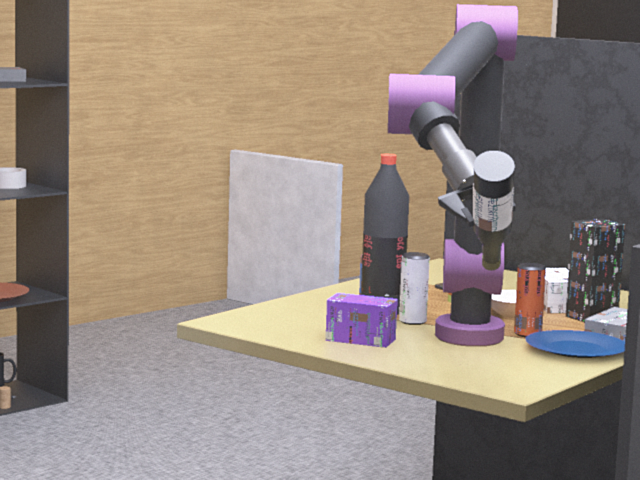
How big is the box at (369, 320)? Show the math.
True span ≈ 12.5 cm
Endpoints: (326, 316), (395, 323)
Span in the image = √((395 - 326)² + (323 - 316)²) = 69 px
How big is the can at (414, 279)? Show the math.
True span ≈ 13.9 cm
Endpoints: (412, 324), (416, 252)
Span in the image = √((416 - 412)² + (324 - 252)²) = 72 px
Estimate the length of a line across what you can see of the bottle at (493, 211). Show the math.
True span ≈ 5.8 cm
Endpoints: (473, 211), (512, 211)
Span in the image = 512 - 473 = 39 px
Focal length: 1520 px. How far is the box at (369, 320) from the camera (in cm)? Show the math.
Depth = focal length × true span / span in the image = 1520 × 12.5 / 69 = 275.4 cm
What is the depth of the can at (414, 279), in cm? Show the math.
Depth = focal length × true span / span in the image = 1520 × 13.9 / 72 = 293.4 cm
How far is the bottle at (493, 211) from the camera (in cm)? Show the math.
Depth = focal length × true span / span in the image = 1520 × 5.8 / 39 = 226.1 cm
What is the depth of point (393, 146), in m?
6.444
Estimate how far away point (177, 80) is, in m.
5.581
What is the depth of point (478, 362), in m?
2.658
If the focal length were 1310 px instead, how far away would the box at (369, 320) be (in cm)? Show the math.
Depth = focal length × true span / span in the image = 1310 × 12.5 / 69 = 237.3 cm
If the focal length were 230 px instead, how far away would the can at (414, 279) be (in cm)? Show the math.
Depth = focal length × true span / span in the image = 230 × 13.9 / 72 = 44.4 cm
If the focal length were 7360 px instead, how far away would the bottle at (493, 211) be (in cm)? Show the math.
Depth = focal length × true span / span in the image = 7360 × 5.8 / 39 = 1094.6 cm
